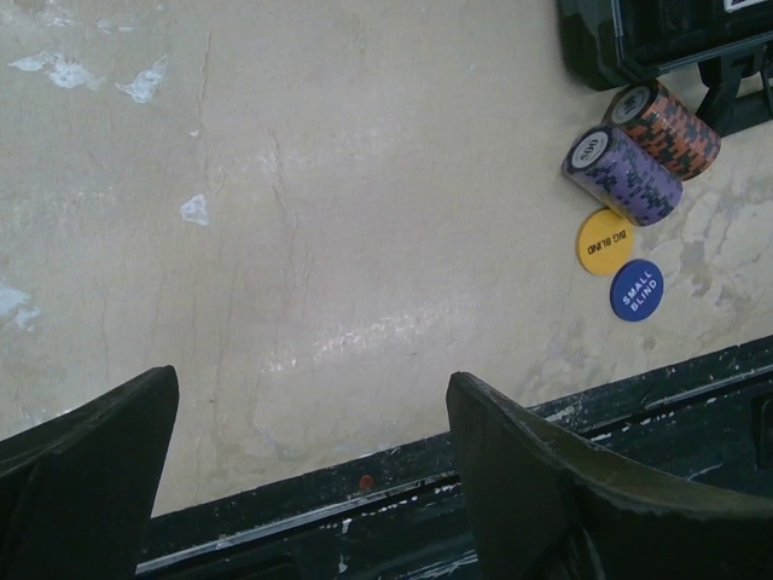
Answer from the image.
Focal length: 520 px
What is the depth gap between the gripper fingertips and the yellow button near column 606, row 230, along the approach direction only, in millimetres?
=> 202
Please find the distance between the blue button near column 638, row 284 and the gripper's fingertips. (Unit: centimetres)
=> 34.0
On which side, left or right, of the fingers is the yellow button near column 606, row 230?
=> right
